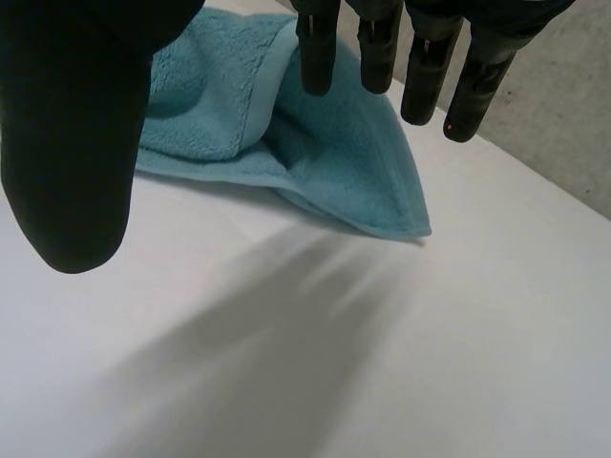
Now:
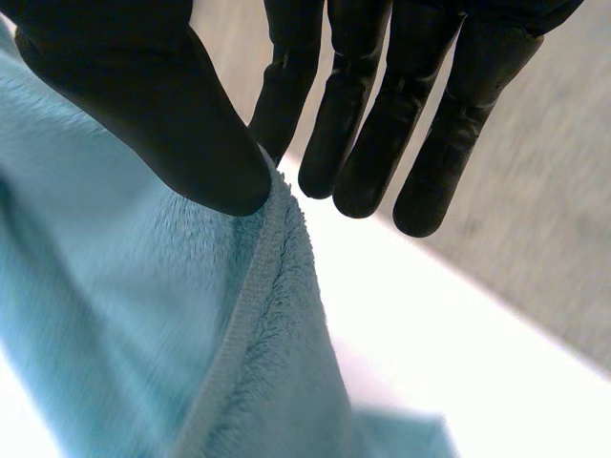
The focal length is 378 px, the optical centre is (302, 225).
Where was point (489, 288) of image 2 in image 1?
[518, 156]
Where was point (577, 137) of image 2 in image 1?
out of view
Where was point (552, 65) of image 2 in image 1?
out of view
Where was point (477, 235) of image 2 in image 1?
[512, 103]
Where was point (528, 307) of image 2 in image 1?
[554, 171]
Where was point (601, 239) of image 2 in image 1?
out of view
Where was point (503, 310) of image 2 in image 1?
[531, 173]
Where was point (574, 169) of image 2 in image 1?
out of view
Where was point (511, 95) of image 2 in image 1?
out of view
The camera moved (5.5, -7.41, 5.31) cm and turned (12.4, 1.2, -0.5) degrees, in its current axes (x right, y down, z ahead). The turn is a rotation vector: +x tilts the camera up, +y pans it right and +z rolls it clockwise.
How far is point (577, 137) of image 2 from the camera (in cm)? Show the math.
Match in image 1: out of view, so can't triangulate
Estimated depth ~ 48.5 cm
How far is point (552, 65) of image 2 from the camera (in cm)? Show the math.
Match in image 1: out of view, so can't triangulate
Estimated depth ~ 48.8 cm
